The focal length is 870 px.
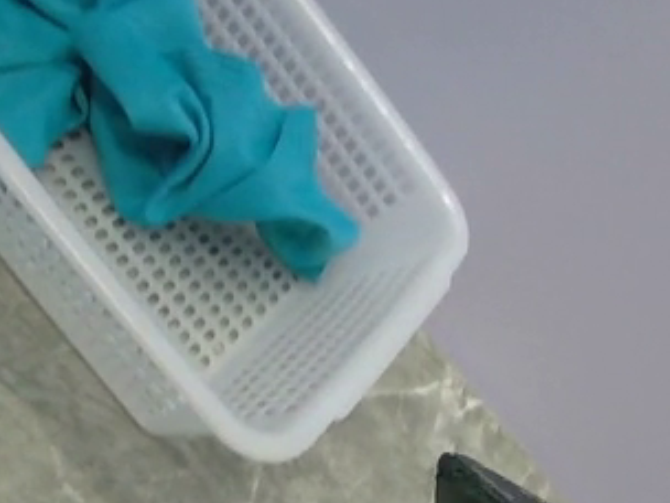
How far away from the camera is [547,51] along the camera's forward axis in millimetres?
527

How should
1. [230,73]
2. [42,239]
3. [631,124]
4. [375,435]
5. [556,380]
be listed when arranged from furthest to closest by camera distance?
[556,380], [375,435], [631,124], [230,73], [42,239]

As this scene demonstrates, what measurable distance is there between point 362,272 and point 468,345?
13.6 centimetres

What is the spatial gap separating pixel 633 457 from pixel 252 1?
412 mm

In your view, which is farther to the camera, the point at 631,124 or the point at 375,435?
the point at 375,435

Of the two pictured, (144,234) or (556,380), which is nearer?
(144,234)

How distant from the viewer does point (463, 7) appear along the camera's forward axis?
1.759ft

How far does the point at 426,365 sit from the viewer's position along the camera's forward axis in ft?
2.107

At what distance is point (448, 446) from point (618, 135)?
0.235 meters

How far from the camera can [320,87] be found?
55.9cm

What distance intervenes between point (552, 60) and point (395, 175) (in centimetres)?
10.9

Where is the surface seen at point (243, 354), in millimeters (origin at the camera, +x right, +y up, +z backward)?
(-55, -62, -517)

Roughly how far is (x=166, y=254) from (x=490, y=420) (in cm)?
29.2

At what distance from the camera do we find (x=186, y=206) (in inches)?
19.20

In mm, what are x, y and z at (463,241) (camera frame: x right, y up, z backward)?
(77, 5, -548)

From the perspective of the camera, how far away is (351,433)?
56.1 cm

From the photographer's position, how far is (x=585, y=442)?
2.134 feet

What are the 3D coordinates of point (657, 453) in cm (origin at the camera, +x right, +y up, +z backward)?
(22.6, -14.3, -62.7)

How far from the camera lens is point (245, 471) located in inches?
19.28

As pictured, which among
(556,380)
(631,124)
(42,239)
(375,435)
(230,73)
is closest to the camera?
(42,239)

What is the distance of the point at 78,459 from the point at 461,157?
31.2 cm

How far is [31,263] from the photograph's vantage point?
410mm

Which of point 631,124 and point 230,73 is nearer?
point 230,73
